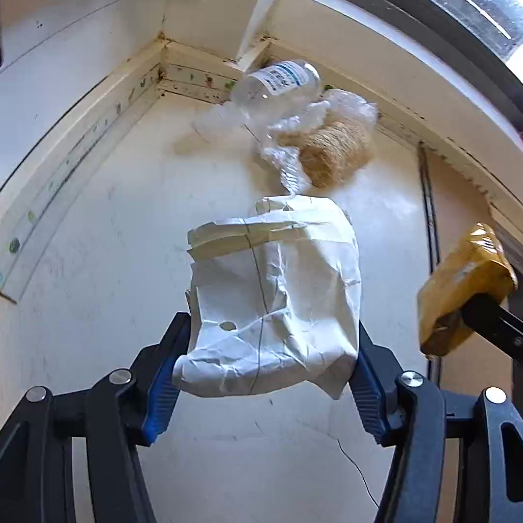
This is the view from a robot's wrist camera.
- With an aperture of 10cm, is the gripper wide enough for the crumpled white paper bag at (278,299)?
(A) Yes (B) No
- A
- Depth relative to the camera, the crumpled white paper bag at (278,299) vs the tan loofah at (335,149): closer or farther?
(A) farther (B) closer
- B
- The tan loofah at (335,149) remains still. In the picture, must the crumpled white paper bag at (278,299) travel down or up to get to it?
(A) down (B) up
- B
